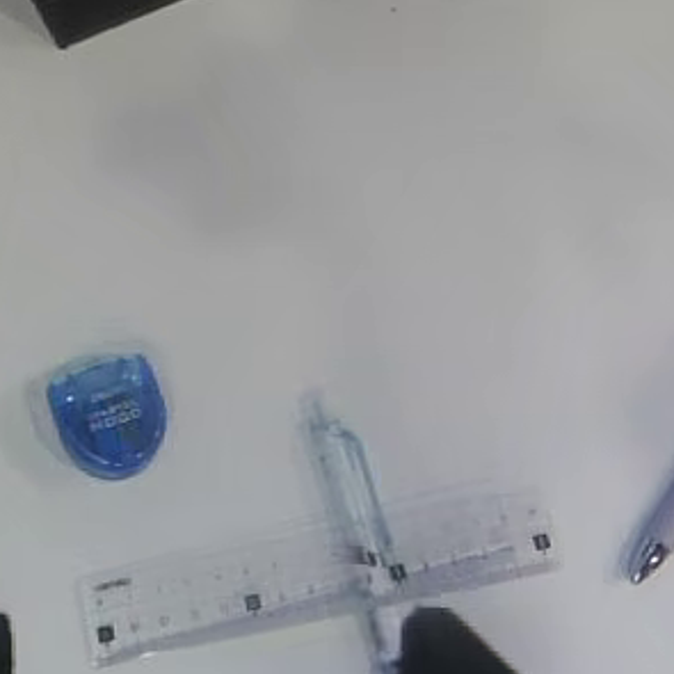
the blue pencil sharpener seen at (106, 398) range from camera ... 37 cm.
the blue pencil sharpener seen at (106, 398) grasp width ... 4 cm.
